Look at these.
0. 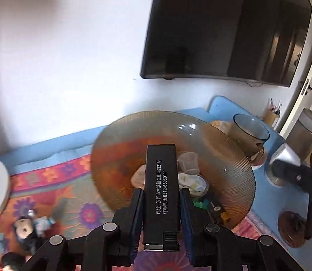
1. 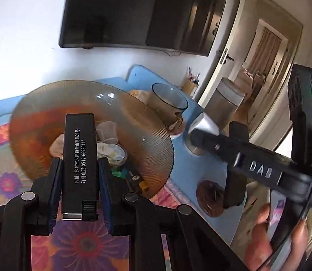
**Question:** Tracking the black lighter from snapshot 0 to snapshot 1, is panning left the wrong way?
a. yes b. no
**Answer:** b

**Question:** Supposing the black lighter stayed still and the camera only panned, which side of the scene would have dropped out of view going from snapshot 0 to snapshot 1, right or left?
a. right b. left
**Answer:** b

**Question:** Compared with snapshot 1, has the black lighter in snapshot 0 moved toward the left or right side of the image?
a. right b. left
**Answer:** a

